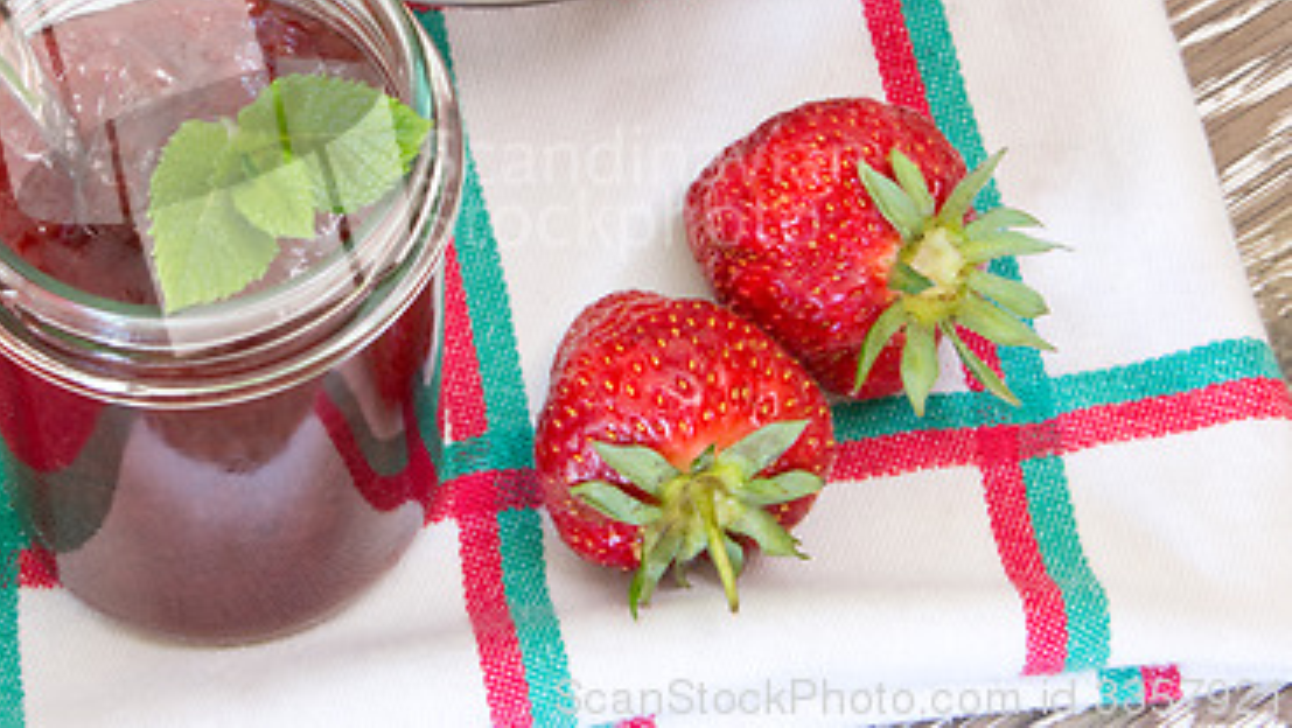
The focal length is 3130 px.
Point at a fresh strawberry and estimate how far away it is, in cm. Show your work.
Position in the image: (863, 246)
Opposite edges: (709, 166), (1045, 344)
Size in pixels = sqrt((1045 - 709)^2 + (344 - 166)^2) = 380 px
True size: about 5.8 cm
Depth = focal length * true size / size in pixels = 3130 * 5.8 / 380 = 47.8 cm
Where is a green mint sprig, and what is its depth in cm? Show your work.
Position in the image: (271, 180)
Opposite edges: (152, 257), (397, 99)
Size in pixels = sqrt((397 - 152)^2 + (257 - 99)^2) = 292 px
True size: about 3.8 cm
Depth = focal length * true size / size in pixels = 3130 * 3.8 / 292 = 40.7 cm
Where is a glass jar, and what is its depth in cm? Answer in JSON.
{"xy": [250, 376], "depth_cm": 40.8}
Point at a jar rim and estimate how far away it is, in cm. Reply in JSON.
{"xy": [222, 327], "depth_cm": 39.9}
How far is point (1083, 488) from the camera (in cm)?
49.2
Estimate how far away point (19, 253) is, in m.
0.409
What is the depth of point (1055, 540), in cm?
48.7
